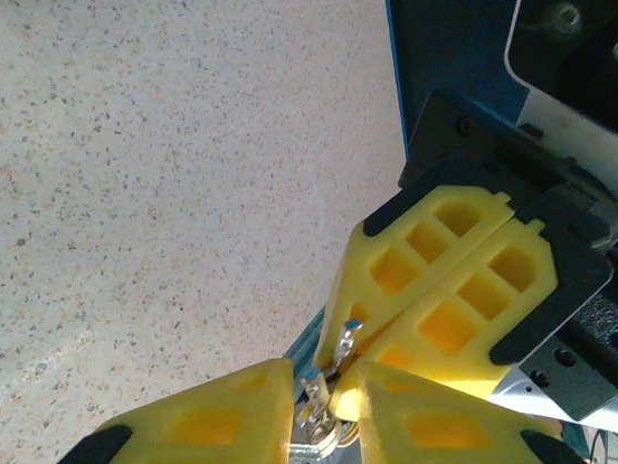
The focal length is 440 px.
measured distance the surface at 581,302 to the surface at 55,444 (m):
0.245
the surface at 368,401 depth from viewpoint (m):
0.074
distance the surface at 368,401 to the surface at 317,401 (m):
0.027
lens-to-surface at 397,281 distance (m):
0.111
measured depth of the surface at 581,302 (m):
0.098
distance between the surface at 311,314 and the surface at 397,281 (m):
0.334
